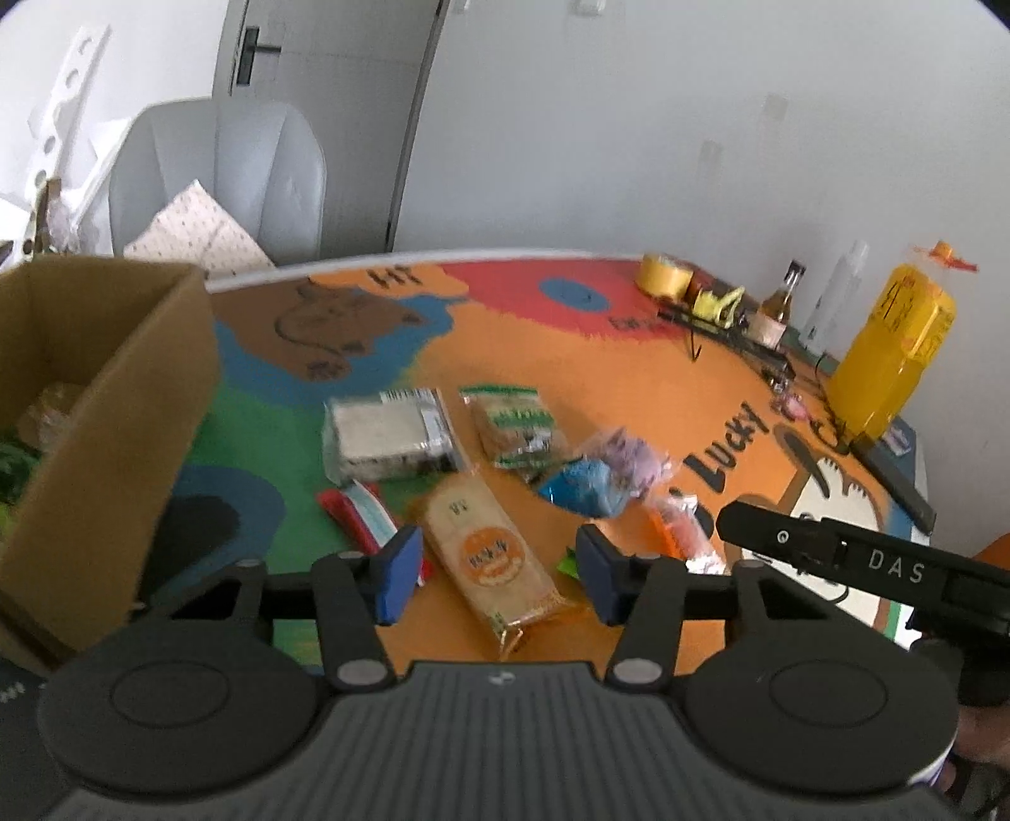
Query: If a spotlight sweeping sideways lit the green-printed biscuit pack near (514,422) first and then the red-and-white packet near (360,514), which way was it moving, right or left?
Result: Left
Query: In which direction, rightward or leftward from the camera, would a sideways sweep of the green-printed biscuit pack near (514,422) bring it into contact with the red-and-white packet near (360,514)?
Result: Leftward
